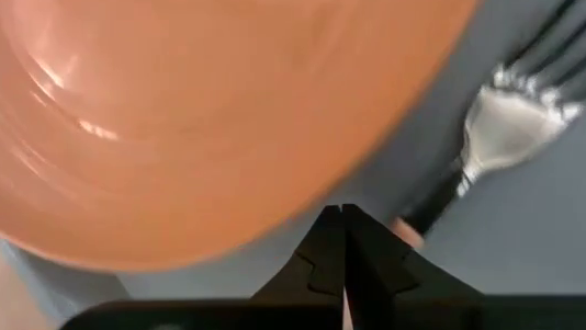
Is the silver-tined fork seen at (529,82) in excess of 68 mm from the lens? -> Yep
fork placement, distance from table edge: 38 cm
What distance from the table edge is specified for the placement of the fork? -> 38 cm
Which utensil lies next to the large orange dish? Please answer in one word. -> Fork
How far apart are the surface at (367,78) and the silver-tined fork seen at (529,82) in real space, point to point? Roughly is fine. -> 45 mm
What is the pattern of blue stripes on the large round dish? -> The large round dish has no blue stripes; it is plain orange.
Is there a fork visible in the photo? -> Yes, there is.
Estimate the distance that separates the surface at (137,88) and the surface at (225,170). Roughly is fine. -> 52 mm
